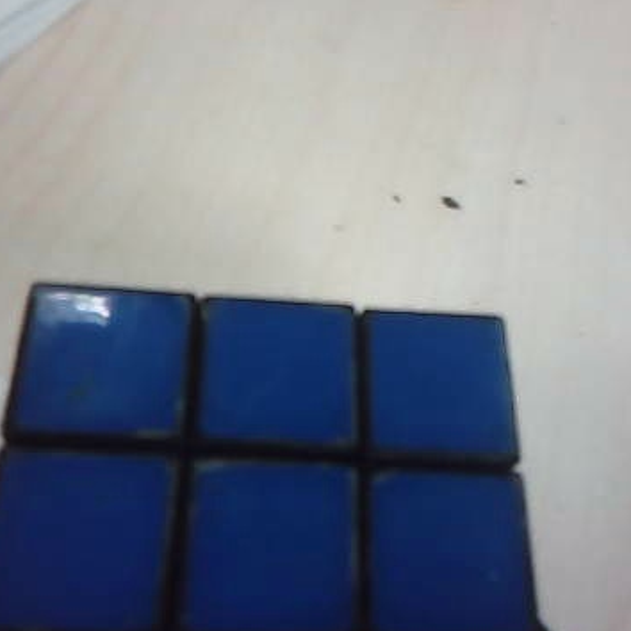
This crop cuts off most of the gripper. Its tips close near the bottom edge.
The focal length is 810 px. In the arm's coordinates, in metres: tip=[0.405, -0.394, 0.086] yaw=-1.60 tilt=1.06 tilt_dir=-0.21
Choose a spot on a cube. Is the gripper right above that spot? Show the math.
Cube: at (273, 523)
Spot straight below the gripper: (258, 607)
Offset right in the picture ~ -0.003 m
Offset up in the picture ~ 0.006 m
Picture right, in the arm's axes = (cos(yaw), sin(yaw)) = (cos(-1.60), sin(-1.60)) = (-0.029, -1.000)
Picture up, in the arm's axes = (-sin(yaw), cos(yaw)) = (1.000, -0.029)
Move = offset right * picture right + offset up * picture up = -0.003 * (-0.029, -1.000) + 0.006 * (1.000, -0.029) = (0.006, 0.003) m
Goal = tip + move = (0.405, -0.394) + (0.006, 0.003) = (0.411, -0.391) m
Length of the move = sqrt(0.006**2 + 0.003**2) = 0.007 m
Lined up (within 0.02 m)? 0.007 < 0.02, so yes
